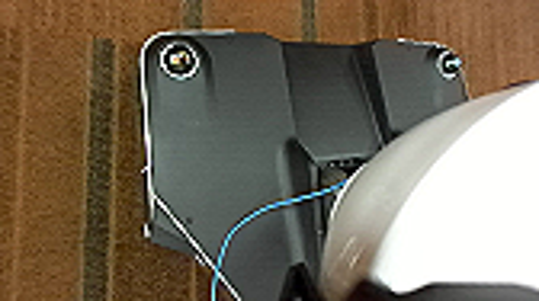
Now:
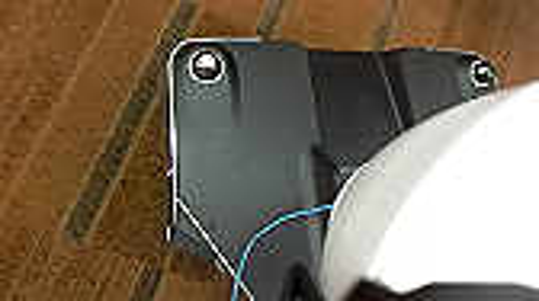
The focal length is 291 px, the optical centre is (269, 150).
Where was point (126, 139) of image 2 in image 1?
[103, 206]
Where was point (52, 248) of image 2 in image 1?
out of view
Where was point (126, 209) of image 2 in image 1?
[134, 270]
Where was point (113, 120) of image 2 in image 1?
[81, 193]
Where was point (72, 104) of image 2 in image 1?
[31, 196]
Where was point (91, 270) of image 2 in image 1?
out of view
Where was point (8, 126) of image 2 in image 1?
out of view
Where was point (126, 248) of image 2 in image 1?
out of view
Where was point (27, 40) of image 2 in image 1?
out of view
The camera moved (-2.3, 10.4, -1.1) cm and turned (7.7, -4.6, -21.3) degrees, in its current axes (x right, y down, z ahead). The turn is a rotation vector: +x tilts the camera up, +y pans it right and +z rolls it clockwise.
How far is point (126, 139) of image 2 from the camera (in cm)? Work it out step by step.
Match in image 1: (103, 206)
Lens distortion: small
Without the rotation = (103, 206) rotated by (-7.7, 4.6, 21.3) degrees = (114, 184)
Parallax in y = 184 - 139 = 45 px
Pixels from centre = 184 - 150 = 34 px
Depth = (focal length · move down - pixels from centre · move ahead) / parallax = (291 · 10.4 - 34 · (-1.1)) / 45 = (3026.4 - (-37.4)) / 45 = 3063.8 / 45 = 68.1 cm
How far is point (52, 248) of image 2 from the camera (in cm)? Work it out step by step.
Match in image 1: out of view, so can't triangulate
Estimated depth ≈ 61.8 cm
